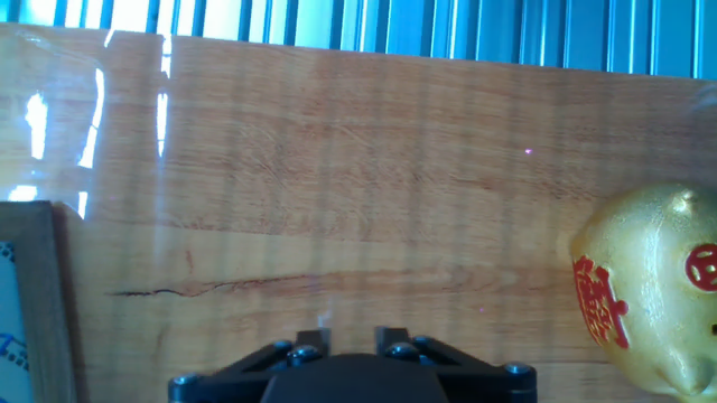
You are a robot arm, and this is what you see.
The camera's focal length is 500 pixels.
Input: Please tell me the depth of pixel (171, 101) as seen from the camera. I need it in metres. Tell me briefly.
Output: The distance from the camera to pixel (171, 101) is 0.437 metres.
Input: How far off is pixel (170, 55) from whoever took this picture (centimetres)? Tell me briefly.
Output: From the viewpoint of this photo, pixel (170, 55) is 44.0 centimetres away.
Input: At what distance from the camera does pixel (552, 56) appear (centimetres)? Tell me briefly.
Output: Relative to the camera, pixel (552, 56) sits at a depth of 45.3 centimetres.
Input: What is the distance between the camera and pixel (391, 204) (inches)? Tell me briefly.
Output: Pixel (391, 204) has a depth from the camera of 17.2 inches.
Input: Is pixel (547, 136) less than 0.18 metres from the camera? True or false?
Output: False
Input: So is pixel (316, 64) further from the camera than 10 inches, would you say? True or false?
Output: True
